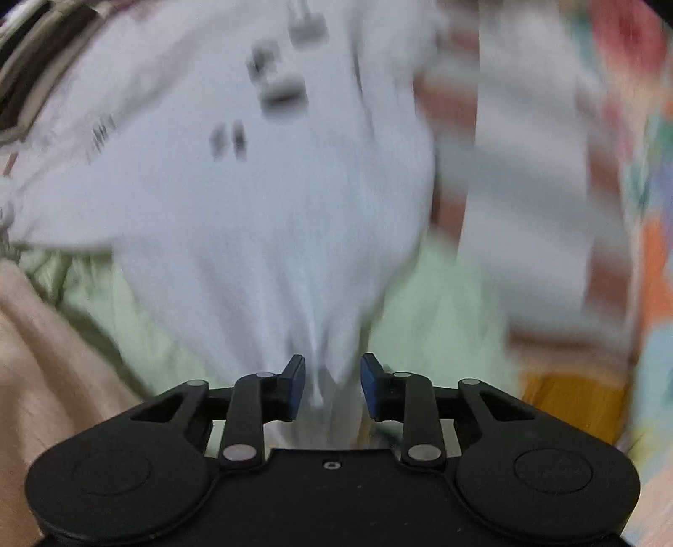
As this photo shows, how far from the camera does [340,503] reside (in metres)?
0.045

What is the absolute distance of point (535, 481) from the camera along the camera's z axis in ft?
0.143

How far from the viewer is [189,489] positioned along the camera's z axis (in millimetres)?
41

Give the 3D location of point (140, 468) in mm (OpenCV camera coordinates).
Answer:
(-35, 33, 43)

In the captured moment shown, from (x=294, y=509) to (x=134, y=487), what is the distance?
1.13 inches

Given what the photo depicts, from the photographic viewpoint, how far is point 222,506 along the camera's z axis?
0.132 ft

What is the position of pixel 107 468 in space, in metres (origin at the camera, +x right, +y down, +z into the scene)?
(-0.042, 0.033, 0.041)

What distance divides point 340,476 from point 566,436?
53 millimetres

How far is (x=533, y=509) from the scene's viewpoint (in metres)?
0.037

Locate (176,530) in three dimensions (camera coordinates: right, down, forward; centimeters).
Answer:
(-2.4, 3.7, 3.4)

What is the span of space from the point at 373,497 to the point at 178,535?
1.32 inches

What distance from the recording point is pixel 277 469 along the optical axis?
52 mm

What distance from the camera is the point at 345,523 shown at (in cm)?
4.0

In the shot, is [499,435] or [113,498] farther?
[499,435]

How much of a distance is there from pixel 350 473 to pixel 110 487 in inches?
1.78

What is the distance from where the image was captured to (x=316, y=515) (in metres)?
0.042

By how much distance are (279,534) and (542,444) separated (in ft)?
0.181

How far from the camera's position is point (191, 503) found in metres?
0.038
